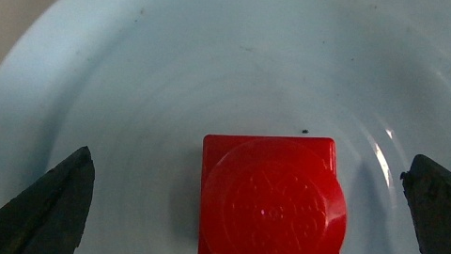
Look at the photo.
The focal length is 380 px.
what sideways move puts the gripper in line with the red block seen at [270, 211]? 0.2 cm right
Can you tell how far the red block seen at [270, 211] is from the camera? 7.3 cm
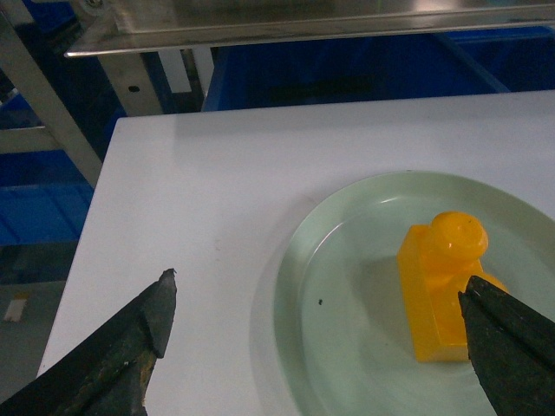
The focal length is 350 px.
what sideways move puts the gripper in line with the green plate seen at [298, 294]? 0.1 cm left
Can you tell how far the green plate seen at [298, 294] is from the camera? 20.4 cm
